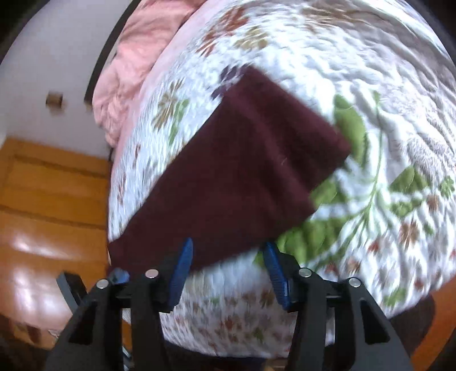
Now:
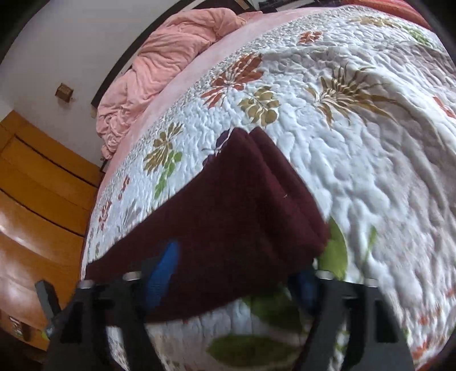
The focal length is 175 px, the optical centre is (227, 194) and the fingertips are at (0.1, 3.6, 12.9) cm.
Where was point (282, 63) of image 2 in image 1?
[264, 7]
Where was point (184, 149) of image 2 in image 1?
[190, 94]
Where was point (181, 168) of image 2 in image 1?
[191, 109]
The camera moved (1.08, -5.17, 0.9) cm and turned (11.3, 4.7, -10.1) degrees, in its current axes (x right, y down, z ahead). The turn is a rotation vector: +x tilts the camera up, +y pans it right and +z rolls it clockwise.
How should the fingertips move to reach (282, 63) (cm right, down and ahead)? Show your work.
Same point in image 1: (264, 7)
Lens distortion: too large to triangulate
Estimated depth ≈ 19.8 cm
Right of the camera ≈ 8.1 cm
Down from the camera ≈ -19.5 cm
Offset = (right, down, depth) - fingertips = (8.1, -19.5, 19.8) - (0.1, 3.6, 12.9) = (8.0, -23.1, 6.9) cm
Would closing now pinch that exact spot? no
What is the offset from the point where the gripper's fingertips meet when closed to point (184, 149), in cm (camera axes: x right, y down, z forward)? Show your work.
Same point in image 1: (190, 94)
Lens distortion: too large to triangulate
Estimated depth ≈ 27.1 cm
Right of the camera ≈ -6.9 cm
Down from the camera ≈ -7.2 cm
Offset = (right, down, depth) - fingertips = (-6.9, -7.2, 27.1) - (0.1, 3.6, 12.9) = (-7.0, -10.8, 14.2) cm
Would closing now pinch that exact spot? no
